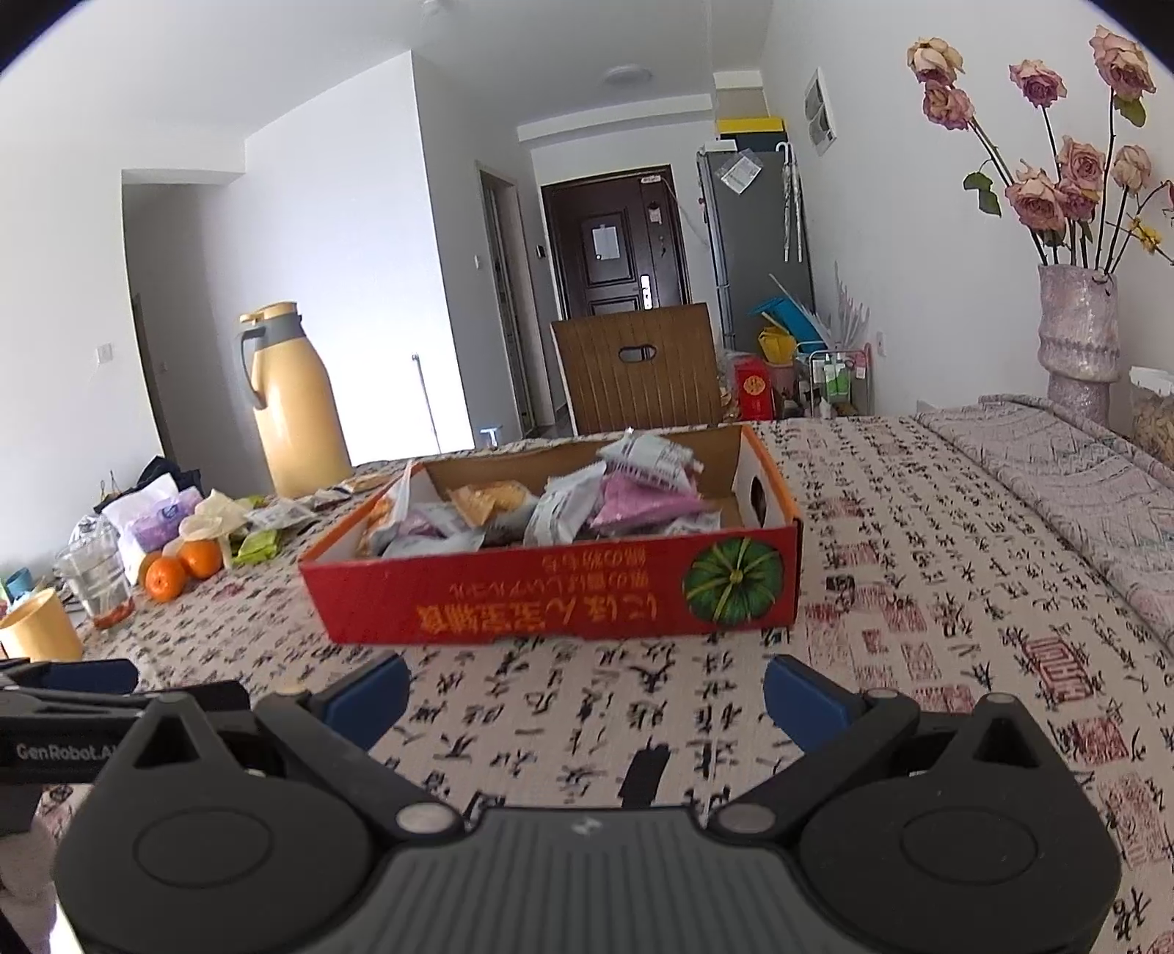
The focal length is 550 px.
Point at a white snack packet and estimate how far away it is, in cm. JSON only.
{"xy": [654, 461], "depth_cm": 33.1}
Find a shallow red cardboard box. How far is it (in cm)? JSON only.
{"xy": [625, 588], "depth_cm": 30.4}
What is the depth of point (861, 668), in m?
0.26
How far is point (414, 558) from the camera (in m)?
0.31
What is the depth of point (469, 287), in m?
2.93
